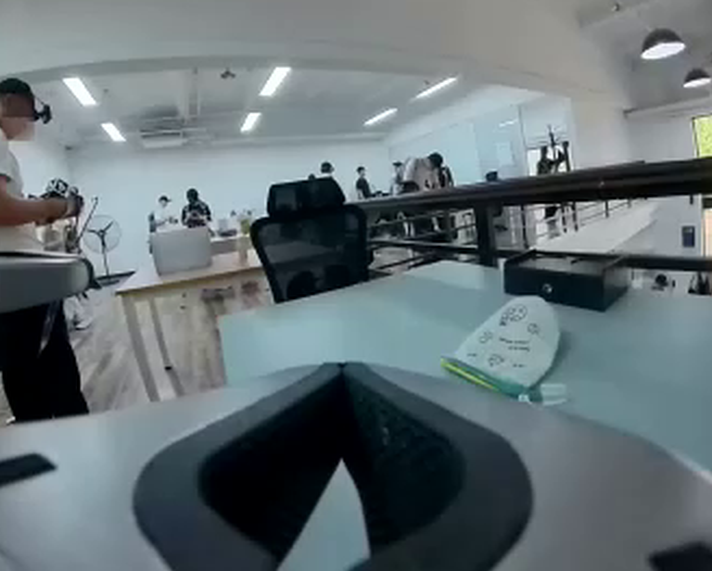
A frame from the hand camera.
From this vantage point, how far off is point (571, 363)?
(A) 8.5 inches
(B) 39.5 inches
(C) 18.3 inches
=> (C) 18.3 inches
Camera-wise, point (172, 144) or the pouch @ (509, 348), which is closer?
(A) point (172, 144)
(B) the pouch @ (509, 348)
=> (B) the pouch @ (509, 348)
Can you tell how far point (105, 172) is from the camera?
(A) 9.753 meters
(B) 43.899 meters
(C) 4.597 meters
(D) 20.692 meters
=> (C) 4.597 meters
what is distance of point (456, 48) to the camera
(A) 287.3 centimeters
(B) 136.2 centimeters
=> (A) 287.3 centimeters
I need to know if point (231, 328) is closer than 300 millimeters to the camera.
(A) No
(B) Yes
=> (A) No
